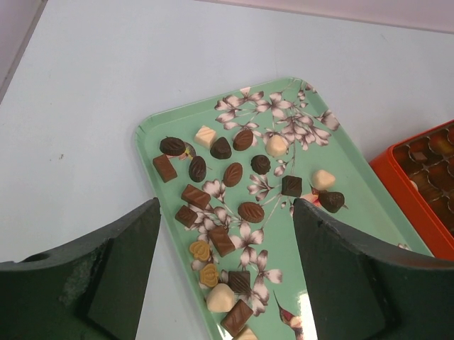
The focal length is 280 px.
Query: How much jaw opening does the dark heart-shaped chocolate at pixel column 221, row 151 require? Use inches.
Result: 1.2 inches
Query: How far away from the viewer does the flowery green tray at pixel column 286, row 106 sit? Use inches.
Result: 18.2 inches
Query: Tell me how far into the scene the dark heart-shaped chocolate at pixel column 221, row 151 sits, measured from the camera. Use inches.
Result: 15.4 inches
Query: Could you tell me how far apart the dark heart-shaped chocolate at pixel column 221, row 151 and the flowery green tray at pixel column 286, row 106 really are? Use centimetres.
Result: 15.1 centimetres
